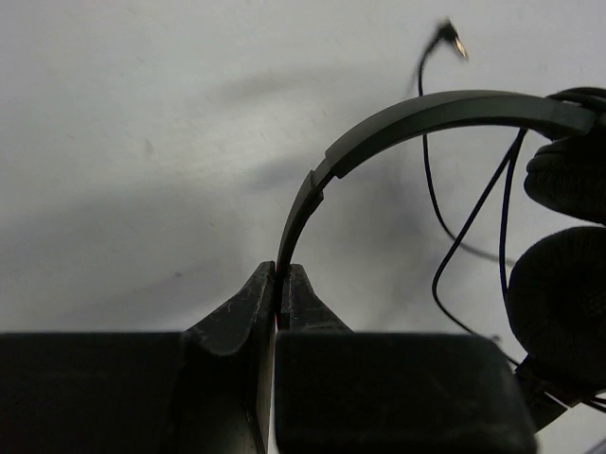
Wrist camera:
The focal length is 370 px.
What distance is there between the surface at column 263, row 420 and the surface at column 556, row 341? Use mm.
140 mm.
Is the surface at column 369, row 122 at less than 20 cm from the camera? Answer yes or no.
Yes.
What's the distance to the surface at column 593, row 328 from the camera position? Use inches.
6.1 in.
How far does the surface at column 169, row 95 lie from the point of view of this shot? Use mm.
182 mm.
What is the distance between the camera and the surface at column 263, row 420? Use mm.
97 mm.
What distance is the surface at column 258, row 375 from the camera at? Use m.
0.082 m.
